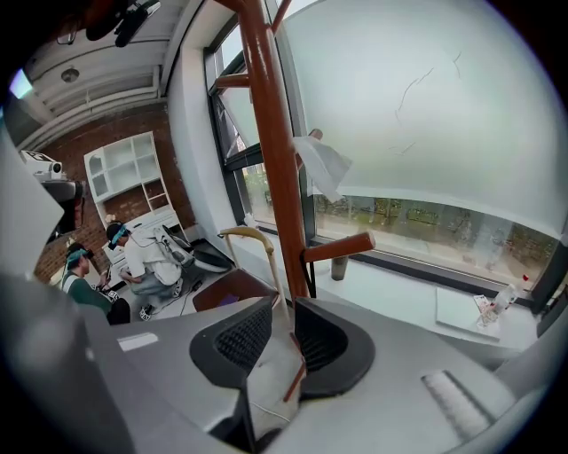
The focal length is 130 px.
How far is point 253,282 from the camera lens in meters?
0.673

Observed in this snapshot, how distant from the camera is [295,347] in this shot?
67.9cm

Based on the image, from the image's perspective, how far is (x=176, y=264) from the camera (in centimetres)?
103.1

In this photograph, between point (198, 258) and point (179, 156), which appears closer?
point (198, 258)

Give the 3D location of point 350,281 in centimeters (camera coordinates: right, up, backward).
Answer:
(34.0, -25.8, -62.9)

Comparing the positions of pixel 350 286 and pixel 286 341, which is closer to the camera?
pixel 350 286

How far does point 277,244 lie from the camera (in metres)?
1.065

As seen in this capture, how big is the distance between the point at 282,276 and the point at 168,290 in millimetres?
1158

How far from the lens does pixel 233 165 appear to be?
1147mm

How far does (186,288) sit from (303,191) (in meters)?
1.490

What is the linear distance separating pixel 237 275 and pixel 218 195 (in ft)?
3.113

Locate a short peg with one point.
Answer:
(338, 247)

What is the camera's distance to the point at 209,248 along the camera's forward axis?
1935 mm

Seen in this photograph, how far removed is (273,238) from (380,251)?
815 millimetres

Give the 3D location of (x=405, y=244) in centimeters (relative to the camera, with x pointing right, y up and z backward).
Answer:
(66.6, -6.9, -58.9)

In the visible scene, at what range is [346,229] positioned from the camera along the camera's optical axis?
0.812 m

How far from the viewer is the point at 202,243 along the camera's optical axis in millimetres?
2124

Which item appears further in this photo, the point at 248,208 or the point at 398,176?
the point at 248,208
